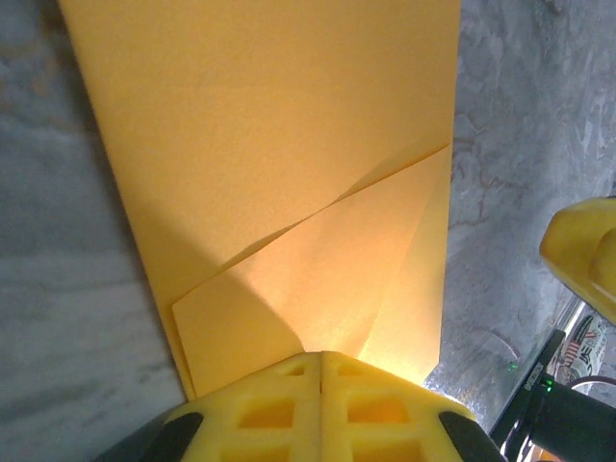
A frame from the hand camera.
Horizontally, the paper seen at (248, 115) is offset from the gripper to the left.
To point straight at the paper seen at (248, 115), the robot's hand shifts in its camera picture up.
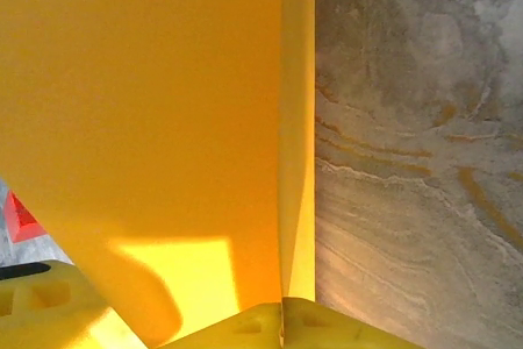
Horizontally, the red block is offset from the gripper to the left.
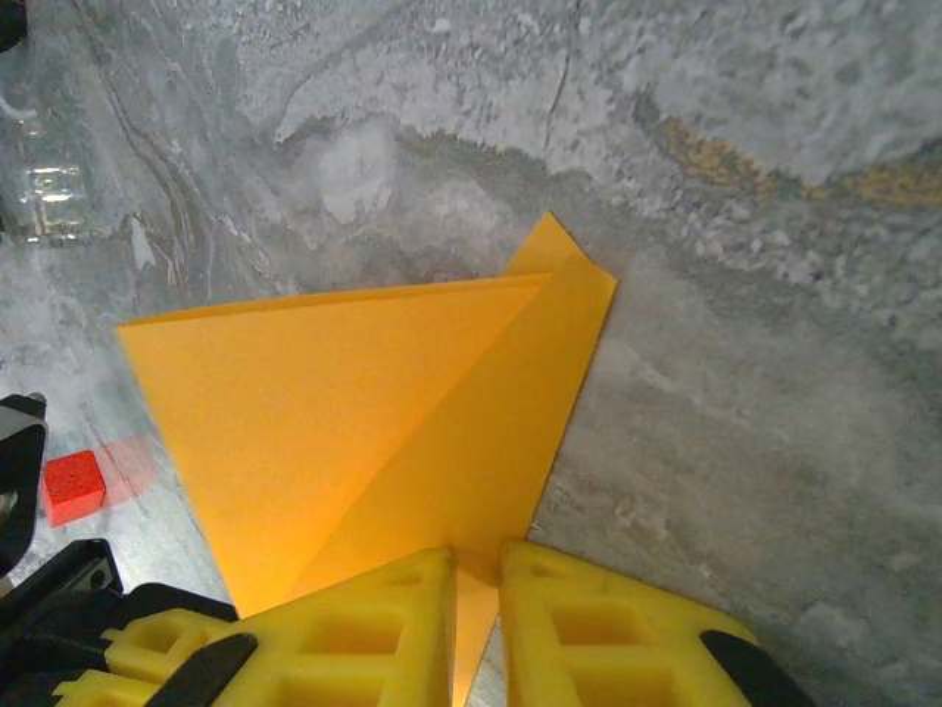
Horizontally, the paper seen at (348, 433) is offset from the gripper to the left.
